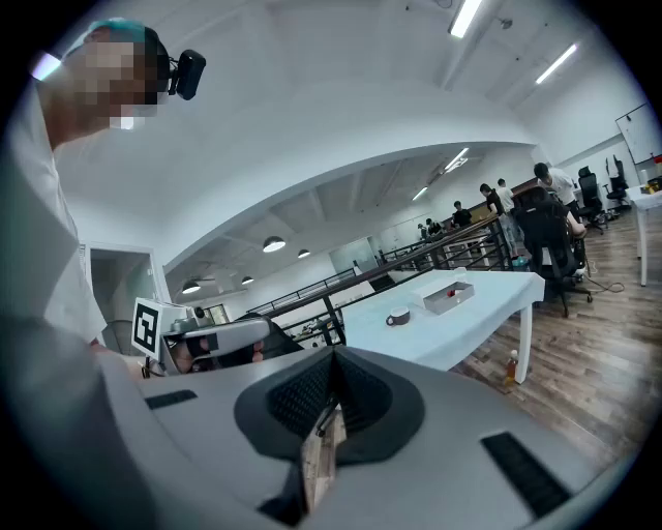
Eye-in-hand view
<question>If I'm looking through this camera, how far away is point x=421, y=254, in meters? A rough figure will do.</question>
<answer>Estimated at 1.57m.</answer>
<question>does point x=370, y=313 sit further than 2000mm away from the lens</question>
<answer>nope</answer>
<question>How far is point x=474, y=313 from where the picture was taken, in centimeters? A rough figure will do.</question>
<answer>50cm from the camera.</answer>
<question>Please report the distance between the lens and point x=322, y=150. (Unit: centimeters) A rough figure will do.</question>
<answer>Estimated at 157cm.</answer>
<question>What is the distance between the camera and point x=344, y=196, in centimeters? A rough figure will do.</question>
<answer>Roughly 544cm.</answer>
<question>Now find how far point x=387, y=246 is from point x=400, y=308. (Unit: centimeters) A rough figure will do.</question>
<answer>Estimated: 697cm.</answer>
